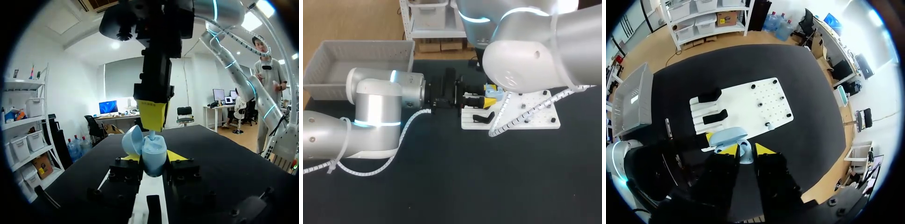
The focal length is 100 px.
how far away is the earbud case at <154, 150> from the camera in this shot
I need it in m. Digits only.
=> 0.10
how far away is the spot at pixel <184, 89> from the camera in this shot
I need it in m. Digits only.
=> 2.82
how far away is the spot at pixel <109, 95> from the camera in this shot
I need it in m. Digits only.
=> 2.84
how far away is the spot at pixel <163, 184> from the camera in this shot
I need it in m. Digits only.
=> 0.19
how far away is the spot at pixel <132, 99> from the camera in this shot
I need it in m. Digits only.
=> 2.84
